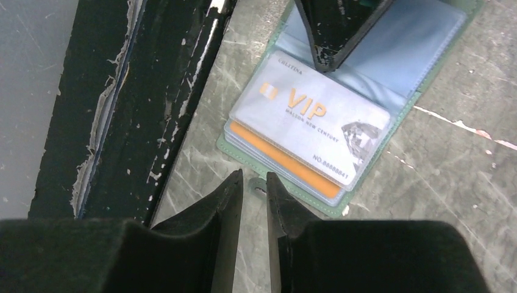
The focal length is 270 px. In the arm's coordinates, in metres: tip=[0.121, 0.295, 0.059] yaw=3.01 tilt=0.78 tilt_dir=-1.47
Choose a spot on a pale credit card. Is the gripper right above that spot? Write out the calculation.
Pale credit card: at (297, 108)
Going straight down, the gripper lands at: (270, 162)
Gap right in the image ≈ 0.020 m
Gap up in the image ≈ 0.040 m
Image right, in the arm's axes = (cos(yaw), sin(yaw)) = (cos(3.01), sin(3.01)) = (-0.991, 0.131)
Image up, in the arm's axes = (-sin(yaw), cos(yaw)) = (-0.131, -0.991)
Move = gap right × image right + gap up × image up = 0.020 × (-0.991, 0.131) + 0.040 × (-0.131, -0.991) = (-0.025, -0.037) m
Target = tip + move = (0.121, 0.295) + (-0.025, -0.037) = (0.096, 0.258) m
Length of the move = √((-0.025)² + (-0.037)²) = 0.045 m
Lined up (within 0.02 m)? 0.045 ≥ 0.02, so no
